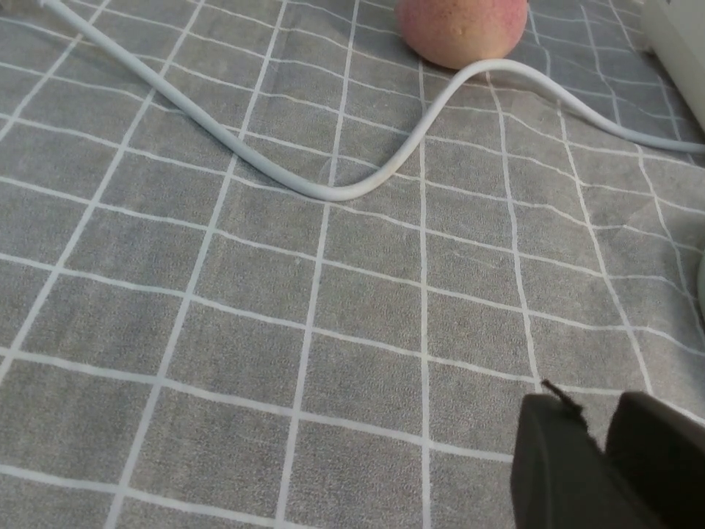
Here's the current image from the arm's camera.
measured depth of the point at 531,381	0.28 meters
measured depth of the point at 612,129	0.44 meters
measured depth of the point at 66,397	0.20 meters
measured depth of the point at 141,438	0.20 meters
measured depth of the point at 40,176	0.25 meters
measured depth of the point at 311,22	0.42 meters
